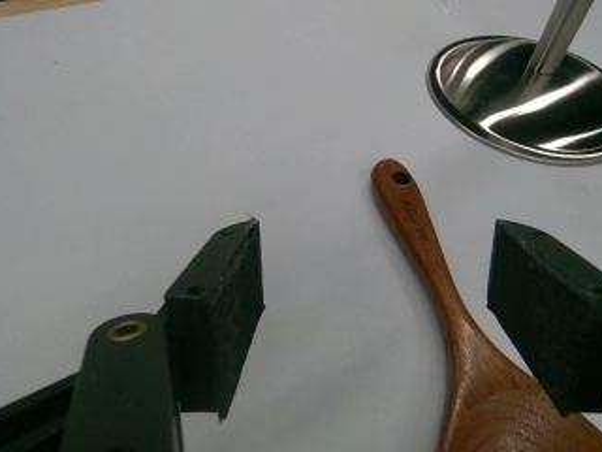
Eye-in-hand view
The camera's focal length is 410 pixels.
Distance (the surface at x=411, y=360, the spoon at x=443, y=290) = 3.2 cm
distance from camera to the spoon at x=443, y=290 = 17.1 cm
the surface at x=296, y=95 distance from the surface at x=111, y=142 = 11.6 cm
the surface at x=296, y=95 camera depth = 27.2 cm
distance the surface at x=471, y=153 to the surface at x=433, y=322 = 11.7 cm
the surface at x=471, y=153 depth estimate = 24.0 cm
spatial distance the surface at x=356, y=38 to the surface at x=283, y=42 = 5.8 cm
